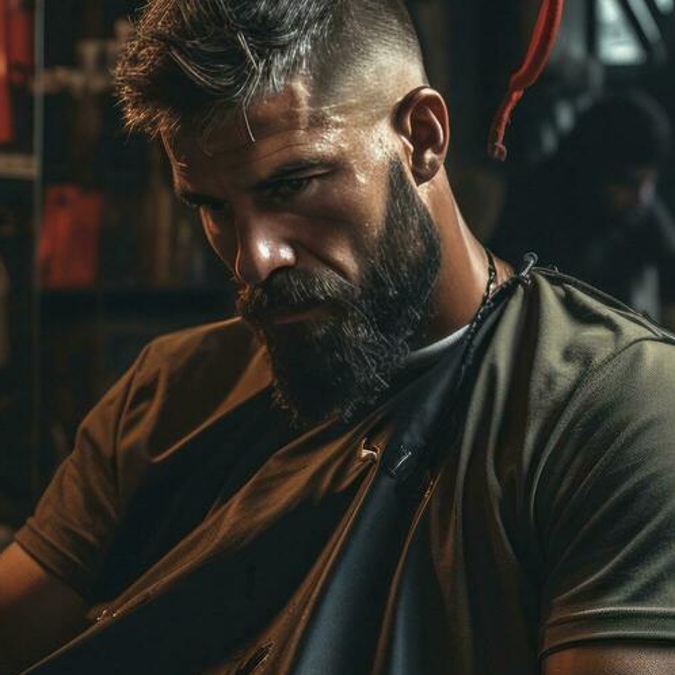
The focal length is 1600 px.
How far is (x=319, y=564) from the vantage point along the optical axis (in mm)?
1550

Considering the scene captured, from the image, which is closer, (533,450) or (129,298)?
(533,450)

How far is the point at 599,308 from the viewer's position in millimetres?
1597

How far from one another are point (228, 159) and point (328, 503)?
360mm

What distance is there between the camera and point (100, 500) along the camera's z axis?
6.13ft

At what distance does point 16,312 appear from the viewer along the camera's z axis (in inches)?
139

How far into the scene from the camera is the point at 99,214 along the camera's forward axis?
400 centimetres

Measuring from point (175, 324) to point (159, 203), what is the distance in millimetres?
313

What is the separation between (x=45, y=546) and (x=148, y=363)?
251 mm

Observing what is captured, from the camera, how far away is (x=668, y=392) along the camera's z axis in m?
1.43

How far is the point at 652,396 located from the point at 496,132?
0.46 metres

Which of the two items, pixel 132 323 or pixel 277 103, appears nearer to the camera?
pixel 277 103

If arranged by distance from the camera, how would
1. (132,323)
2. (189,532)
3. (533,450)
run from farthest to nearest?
(132,323), (189,532), (533,450)

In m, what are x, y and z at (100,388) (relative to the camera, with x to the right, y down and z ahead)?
(-0.57, 0.12, 3.81)

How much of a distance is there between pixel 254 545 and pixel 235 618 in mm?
76

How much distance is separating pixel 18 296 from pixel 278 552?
206cm

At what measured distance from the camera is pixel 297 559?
1582 millimetres

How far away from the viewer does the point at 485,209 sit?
526 cm

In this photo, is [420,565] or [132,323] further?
[132,323]

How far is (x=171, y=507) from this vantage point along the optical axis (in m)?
1.77

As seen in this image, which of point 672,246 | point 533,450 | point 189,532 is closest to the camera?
point 533,450

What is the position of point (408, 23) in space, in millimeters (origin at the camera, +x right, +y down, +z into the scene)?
(76, -339, 1753)

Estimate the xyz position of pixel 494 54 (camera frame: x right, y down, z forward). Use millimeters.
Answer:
(577, -1045, 6020)
